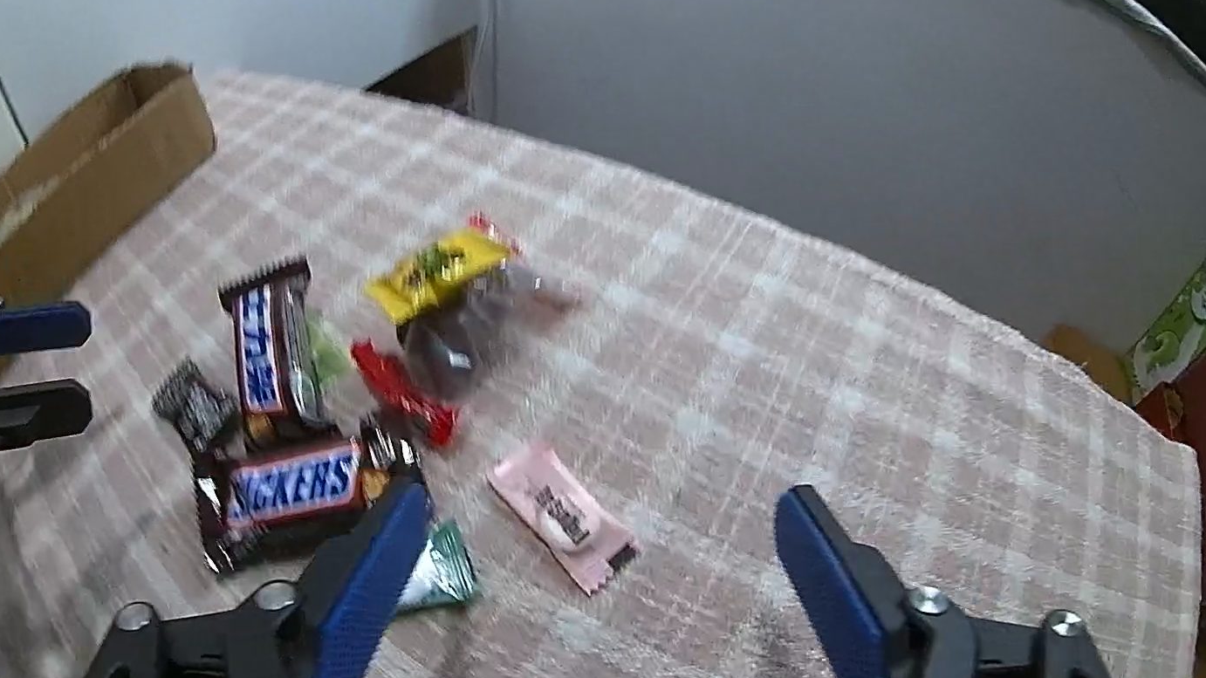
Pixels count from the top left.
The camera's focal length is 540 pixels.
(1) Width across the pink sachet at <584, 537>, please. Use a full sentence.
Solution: The real-world width of the pink sachet at <584, 537> is close to 2.0cm.
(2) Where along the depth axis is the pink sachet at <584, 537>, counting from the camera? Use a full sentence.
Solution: From the look of it, the pink sachet at <584, 537> is 15.1cm from the camera.
